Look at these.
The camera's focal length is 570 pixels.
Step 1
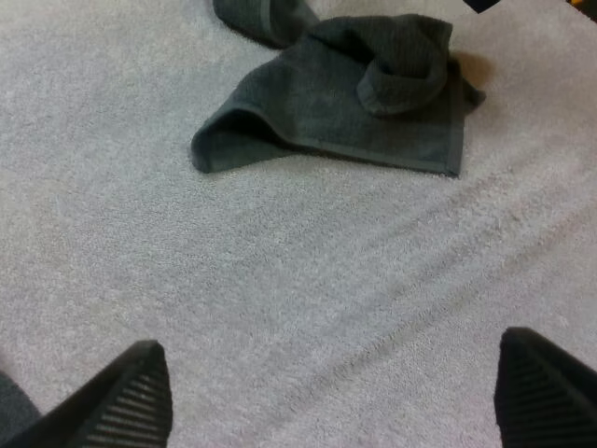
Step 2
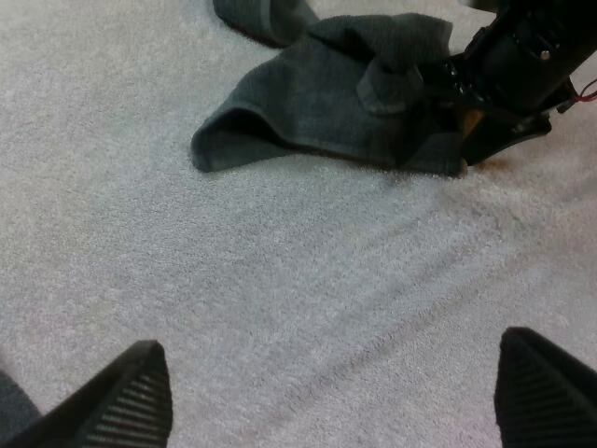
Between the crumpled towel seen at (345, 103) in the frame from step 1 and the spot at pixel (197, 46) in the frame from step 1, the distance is 150 millimeters.
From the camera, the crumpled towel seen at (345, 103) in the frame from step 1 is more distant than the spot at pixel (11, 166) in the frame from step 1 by 69 millimeters.
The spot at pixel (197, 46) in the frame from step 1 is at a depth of 527 millimeters.
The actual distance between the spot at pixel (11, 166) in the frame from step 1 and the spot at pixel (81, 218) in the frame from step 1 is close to 73 millimeters.
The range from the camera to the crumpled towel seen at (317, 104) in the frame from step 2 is 475 millimeters.
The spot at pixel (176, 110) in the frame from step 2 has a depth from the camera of 481 millimeters.
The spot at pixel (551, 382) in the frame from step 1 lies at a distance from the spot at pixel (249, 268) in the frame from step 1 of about 334 millimeters.
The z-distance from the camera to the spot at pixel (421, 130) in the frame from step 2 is 450 millimeters.
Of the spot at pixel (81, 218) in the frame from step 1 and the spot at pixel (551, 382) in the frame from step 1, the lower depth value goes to the spot at pixel (551, 382) in the frame from step 1.
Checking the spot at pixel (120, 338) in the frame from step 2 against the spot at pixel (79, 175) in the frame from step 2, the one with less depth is the spot at pixel (120, 338) in the frame from step 2.
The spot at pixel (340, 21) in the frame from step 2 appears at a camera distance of 472 millimeters.
